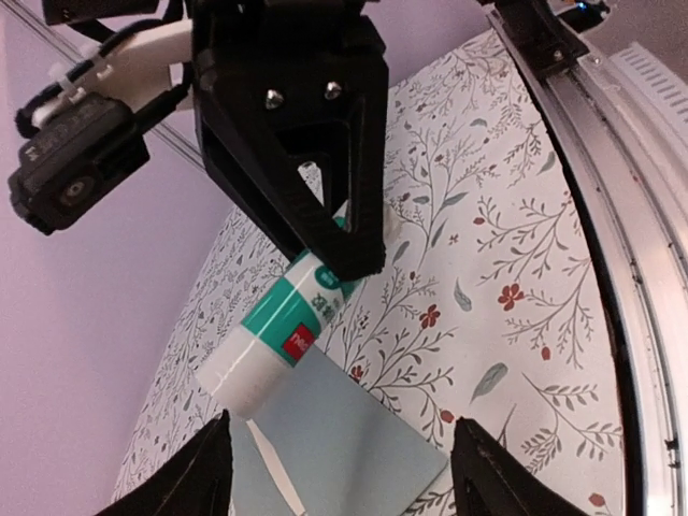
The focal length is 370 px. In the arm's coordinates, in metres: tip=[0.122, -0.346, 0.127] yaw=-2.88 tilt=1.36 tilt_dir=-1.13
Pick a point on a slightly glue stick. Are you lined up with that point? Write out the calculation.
Slightly glue stick: pixel (263, 348)
Spot straight below the gripper: (494, 484)
Error right in the image ≈ -0.011 m
Error up in the image ≈ 0.024 m
Image right, in the arm's axes = (cos(yaw), sin(yaw)) = (cos(-2.88), sin(-2.88)) = (-0.966, -0.259)
Image up, in the arm's axes = (-sin(yaw), cos(yaw)) = (0.259, -0.966)
Move = error right · image right + error up · image up = -0.011 · (-0.966, -0.259) + 0.024 · (0.259, -0.966) = (0.017, -0.020) m
New position = tip + move = (0.122, -0.346) + (0.017, -0.020) = (0.139, -0.366) m
Length of the move = √(0.017² + (-0.020)²) = 0.026 m
Lined up (within 0.02 m)? 0.026 ≥ 0.02, so no
